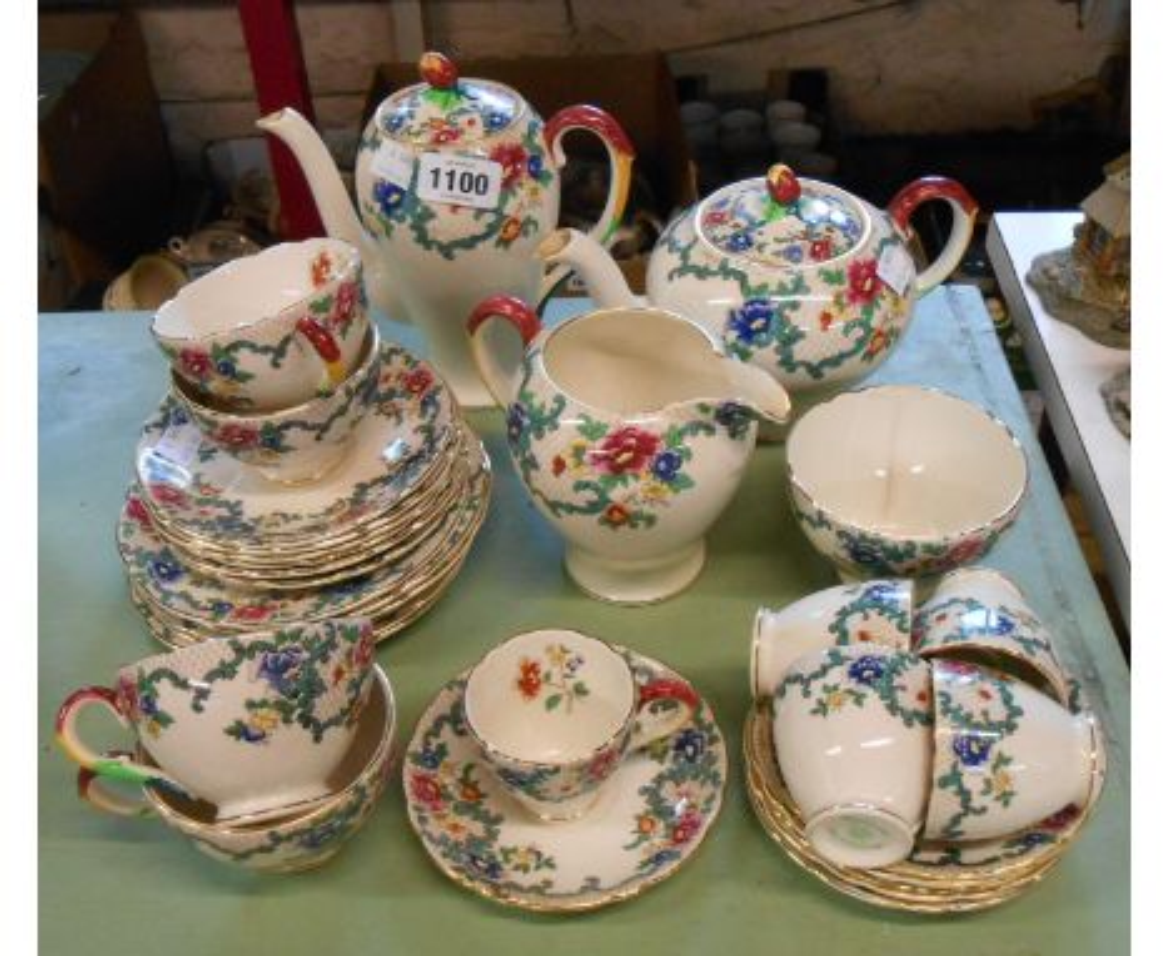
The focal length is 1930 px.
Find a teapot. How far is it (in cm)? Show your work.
Pixel: (789, 274)
Edges: (544, 259), (949, 274)
Span in pixels = √((949 − 544)² + (274 − 259)²) = 405 px
True span ≈ 19.9 cm
Depth = focal length × true span ÷ span in pixels = 1930 × 19.9 ÷ 405 = 94.8 cm
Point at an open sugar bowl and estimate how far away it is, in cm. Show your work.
Pixel: (904, 481)
Edges: (789, 476), (1027, 484)
Span in pixels = √((1027 − 789)² + (484 − 476)²) = 238 px
True span ≈ 11.7 cm
Depth = focal length × true span ÷ span in pixels = 1930 × 11.7 ÷ 238 = 94.9 cm
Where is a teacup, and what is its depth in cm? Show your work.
Pixel: (238, 717)
Edges: (66, 749), (369, 689)
Span in pixels = √((369 − 66)² + (749 − 689)²) = 309 px
True span ≈ 12.8 cm
Depth = focal length × true span ÷ span in pixels = 1930 × 12.8 ÷ 309 = 79.9 cm
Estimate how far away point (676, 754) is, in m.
0.855
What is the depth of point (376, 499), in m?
0.919
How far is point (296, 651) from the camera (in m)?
0.796
